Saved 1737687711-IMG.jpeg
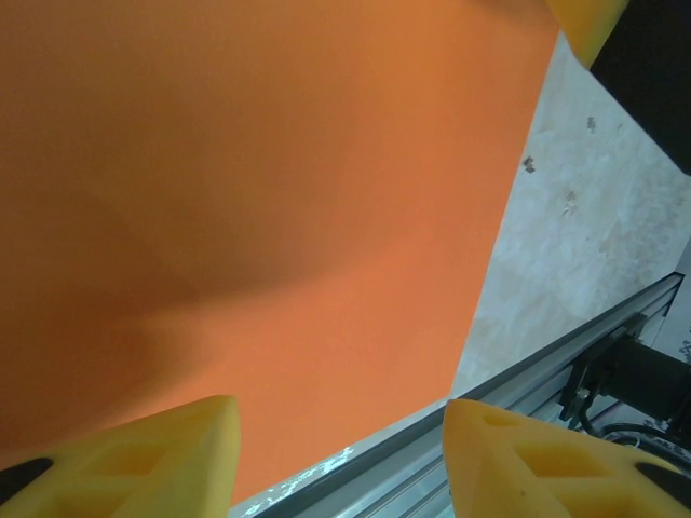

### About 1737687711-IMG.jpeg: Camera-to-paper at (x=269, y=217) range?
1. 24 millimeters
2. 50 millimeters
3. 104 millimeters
3

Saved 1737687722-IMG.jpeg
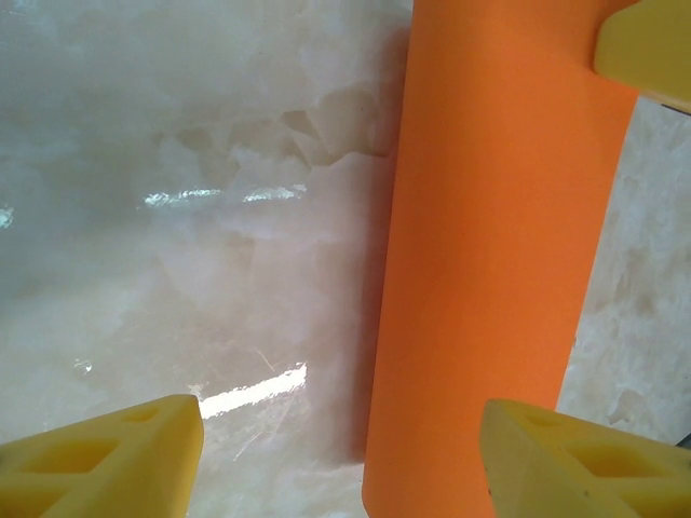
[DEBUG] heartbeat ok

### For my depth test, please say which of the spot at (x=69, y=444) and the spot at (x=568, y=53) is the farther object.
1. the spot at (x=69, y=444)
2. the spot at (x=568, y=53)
2

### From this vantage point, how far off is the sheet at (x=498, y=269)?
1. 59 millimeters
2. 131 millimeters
2

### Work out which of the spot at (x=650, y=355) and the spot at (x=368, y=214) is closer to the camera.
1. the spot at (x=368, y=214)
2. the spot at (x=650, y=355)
1

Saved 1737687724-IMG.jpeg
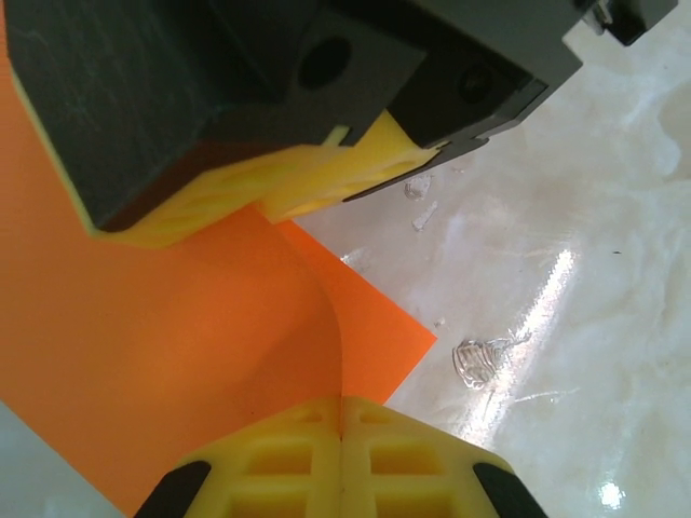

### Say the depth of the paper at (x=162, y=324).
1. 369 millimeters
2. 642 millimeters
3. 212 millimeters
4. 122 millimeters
4

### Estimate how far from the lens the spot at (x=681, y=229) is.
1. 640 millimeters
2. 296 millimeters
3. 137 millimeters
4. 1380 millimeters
3

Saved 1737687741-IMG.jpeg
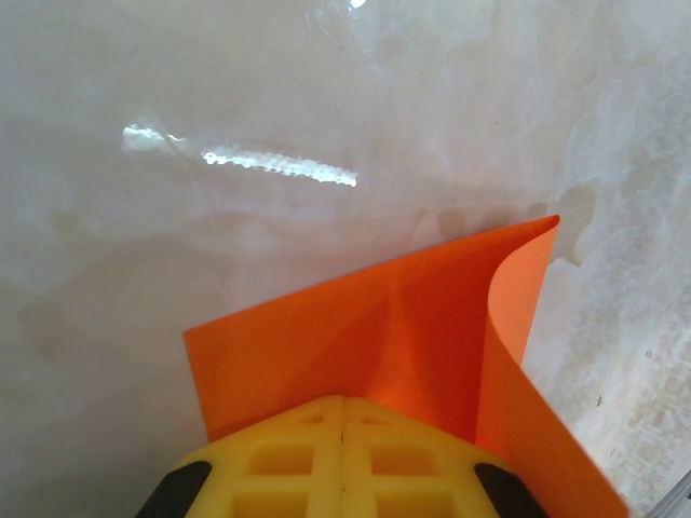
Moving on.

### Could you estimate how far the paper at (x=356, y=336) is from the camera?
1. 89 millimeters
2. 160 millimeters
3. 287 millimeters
1

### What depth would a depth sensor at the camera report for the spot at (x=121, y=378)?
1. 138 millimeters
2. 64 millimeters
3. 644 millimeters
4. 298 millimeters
2

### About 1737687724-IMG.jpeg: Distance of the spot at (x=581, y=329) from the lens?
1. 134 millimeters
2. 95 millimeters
1

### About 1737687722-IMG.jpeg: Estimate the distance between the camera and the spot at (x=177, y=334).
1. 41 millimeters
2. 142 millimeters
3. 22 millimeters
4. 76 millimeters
2

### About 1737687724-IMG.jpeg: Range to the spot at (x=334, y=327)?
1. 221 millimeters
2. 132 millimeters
2

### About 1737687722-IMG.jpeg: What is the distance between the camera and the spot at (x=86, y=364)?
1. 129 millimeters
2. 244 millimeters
1

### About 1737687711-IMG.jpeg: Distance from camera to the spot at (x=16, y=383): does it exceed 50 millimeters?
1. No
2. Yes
2

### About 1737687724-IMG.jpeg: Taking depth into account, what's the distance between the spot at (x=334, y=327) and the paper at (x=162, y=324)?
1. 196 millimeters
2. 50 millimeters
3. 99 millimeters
2

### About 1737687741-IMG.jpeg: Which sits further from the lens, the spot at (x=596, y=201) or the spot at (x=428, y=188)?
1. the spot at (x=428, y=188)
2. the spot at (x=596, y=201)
2

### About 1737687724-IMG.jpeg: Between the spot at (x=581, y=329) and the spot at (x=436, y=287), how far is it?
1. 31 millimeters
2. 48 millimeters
2

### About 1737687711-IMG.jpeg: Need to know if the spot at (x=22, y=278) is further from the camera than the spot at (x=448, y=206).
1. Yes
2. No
2

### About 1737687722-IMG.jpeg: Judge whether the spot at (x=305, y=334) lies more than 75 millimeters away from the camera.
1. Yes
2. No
1

